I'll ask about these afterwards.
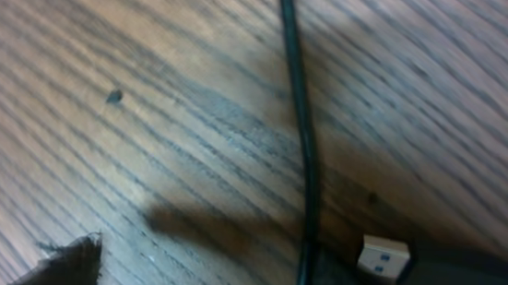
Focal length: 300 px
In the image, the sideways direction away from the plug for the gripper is left.
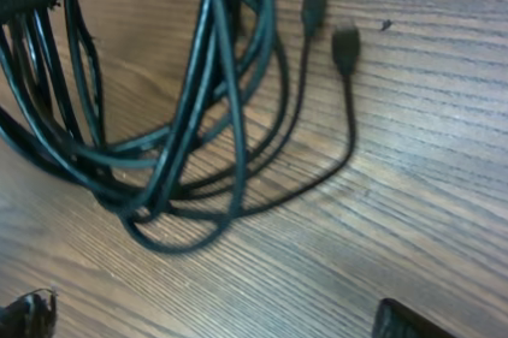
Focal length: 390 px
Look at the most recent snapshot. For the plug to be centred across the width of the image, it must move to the left.
